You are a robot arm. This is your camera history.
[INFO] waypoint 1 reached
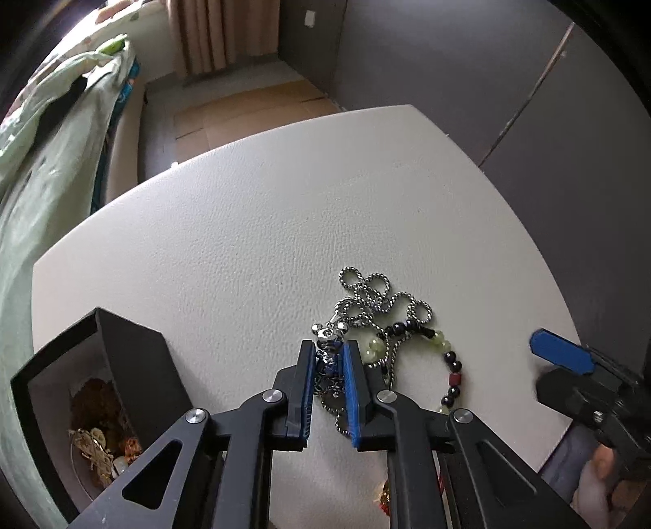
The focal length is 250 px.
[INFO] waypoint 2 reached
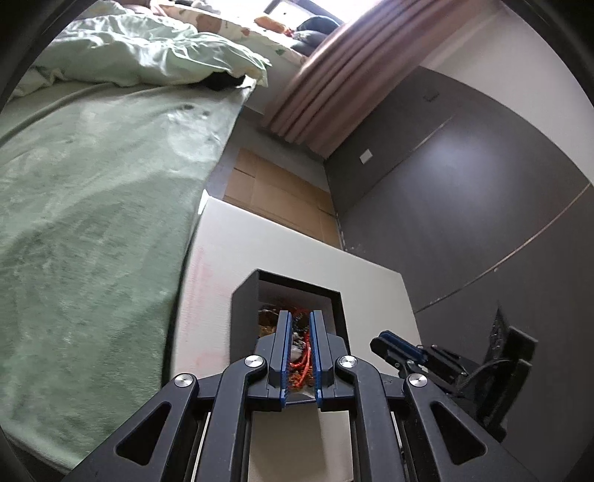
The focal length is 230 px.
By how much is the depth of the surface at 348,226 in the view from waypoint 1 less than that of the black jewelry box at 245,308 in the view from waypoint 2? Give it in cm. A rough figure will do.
4 centimetres.
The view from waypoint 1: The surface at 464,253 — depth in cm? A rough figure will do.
16 centimetres.
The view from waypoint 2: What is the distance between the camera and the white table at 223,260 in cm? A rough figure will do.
25 centimetres.
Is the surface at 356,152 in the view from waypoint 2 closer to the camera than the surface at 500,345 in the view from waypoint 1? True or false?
False.
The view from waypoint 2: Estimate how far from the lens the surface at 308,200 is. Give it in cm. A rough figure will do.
132 centimetres.
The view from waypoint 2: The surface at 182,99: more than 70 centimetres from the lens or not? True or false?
False.
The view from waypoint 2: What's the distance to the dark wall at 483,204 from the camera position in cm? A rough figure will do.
63 centimetres.
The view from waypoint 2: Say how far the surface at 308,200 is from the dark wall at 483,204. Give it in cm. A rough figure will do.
94 centimetres.
